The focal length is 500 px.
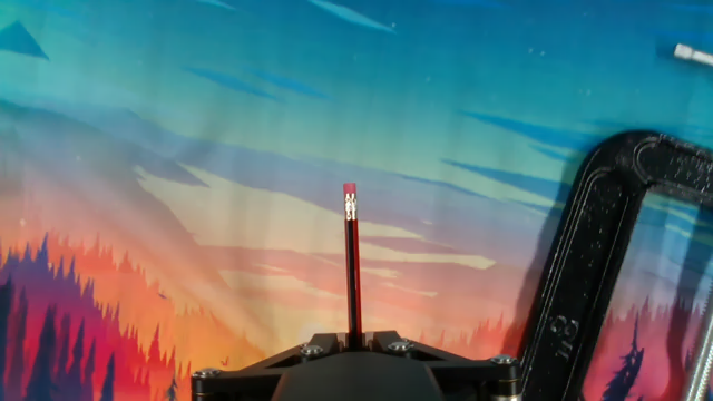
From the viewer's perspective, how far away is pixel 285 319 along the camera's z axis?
1.134 feet

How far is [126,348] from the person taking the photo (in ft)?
1.109

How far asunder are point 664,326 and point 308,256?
0.263 m

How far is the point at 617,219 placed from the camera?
349 mm

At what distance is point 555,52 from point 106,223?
32.1 centimetres

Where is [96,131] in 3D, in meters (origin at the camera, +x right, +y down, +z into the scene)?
(-0.170, -0.049, 0.324)

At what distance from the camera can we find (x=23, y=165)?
12.67 inches

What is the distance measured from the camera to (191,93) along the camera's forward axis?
0.328 m

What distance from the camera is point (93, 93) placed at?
1.058ft

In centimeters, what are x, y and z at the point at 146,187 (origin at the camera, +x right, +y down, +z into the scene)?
(-14.0, -1.3, 33.0)

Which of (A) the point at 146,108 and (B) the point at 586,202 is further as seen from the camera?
(B) the point at 586,202

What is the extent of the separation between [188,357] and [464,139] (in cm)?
23.9

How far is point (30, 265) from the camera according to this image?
12.91 inches

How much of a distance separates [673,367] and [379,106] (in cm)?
28.7

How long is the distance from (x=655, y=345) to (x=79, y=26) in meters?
0.450

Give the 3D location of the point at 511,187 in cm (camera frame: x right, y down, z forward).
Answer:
(10.5, -1.4, 35.1)

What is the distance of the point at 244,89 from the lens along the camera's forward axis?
1.084 feet

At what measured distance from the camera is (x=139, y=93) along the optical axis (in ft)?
1.066

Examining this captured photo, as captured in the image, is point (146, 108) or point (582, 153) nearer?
point (146, 108)

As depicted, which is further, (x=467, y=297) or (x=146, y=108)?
(x=467, y=297)

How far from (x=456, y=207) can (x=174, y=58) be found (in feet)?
0.692
